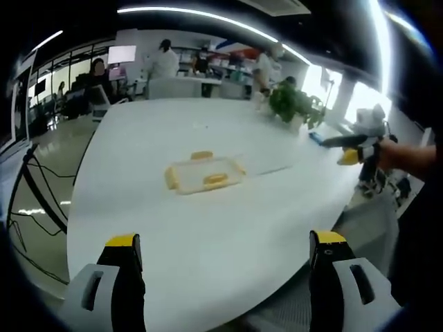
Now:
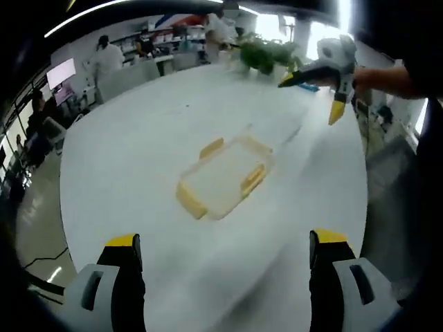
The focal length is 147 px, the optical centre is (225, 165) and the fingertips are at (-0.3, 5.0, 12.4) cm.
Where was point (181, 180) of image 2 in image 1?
[172, 167]
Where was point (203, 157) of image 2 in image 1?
[193, 159]
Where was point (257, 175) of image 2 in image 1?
[219, 179]
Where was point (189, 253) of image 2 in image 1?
[152, 204]
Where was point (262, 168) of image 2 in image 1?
[225, 176]
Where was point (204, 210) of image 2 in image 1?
[176, 186]
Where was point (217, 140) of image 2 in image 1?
[207, 151]
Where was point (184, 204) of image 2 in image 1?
[166, 179]
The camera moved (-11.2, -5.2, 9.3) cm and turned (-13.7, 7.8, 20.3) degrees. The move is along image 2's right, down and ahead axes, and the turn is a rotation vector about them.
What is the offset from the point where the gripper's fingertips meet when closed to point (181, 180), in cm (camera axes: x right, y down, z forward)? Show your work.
Match in image 1: (172, 167)
Lens distortion: too large to triangulate
Estimated depth ≈ 25.4 cm
Right of the camera ≈ -7.9 cm
Down from the camera ≈ 2.7 cm
From the fingertips = (right, down, depth) - fingertips = (-7.9, 2.7, 25.4) - (-0.3, 5.0, 12.4) = (-7.6, -2.3, 13.0) cm
Between the fingers? no
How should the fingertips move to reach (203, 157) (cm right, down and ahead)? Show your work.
Match in image 1: (193, 159)
Lens distortion: small
Corrected for the turn = (193, 159) rotated by (13.7, -7.8, -20.3) degrees = (164, 139)
Shift in x = 164 - 203 = -39 px
Pixels from centre = 164 - 225 = -61 px
Depth = (focal length * move right - pixels from centre * move ahead) / shift = (147 * (-11.2) - (-61) * 9.3) / (-39) = (-1646.4 - (-567.3)) / (-39) = -1079.1 / (-39) = 27.7 cm
Right of the camera ≈ -4.3 cm
Down from the camera ≈ -1.6 cm
From the fingertips = (right, down, depth) - fingertips = (-4.3, -1.6, 27.7) - (-0.3, 5.0, 12.4) = (-4.0, -6.6, 15.3) cm
Between the fingers? no
